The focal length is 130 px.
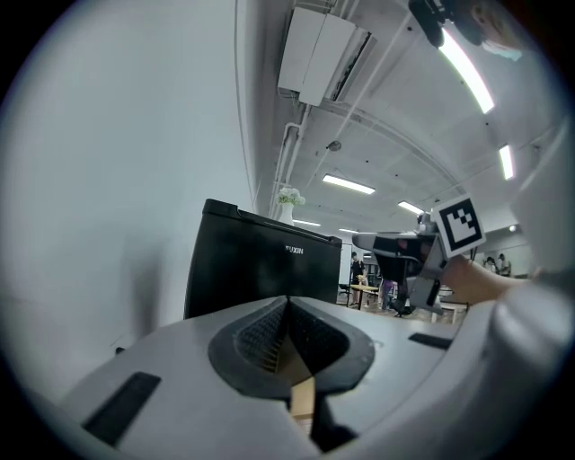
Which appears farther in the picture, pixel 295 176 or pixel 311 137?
pixel 295 176

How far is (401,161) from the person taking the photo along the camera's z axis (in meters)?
2.422

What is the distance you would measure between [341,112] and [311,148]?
1187 mm

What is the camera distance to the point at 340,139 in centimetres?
239.1

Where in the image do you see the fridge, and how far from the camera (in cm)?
(261, 275), 27.4 cm

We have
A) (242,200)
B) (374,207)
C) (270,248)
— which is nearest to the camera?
(270,248)

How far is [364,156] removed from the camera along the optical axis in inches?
105.42

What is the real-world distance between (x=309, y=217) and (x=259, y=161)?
3306mm

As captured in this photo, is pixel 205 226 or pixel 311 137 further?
pixel 311 137

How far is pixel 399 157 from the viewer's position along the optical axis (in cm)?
234.3

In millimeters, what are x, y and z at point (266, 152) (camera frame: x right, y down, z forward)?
(-443, -1731, 2744)

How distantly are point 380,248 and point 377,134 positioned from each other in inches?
120.44

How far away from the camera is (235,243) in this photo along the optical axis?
0.256 metres

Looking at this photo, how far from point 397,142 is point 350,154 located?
41.37 inches

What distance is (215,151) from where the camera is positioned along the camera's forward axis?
691 millimetres

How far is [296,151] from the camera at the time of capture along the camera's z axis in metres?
1.934

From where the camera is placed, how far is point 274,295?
0.931 ft

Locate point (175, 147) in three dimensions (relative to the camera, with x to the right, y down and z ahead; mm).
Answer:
(-406, -304, 370)
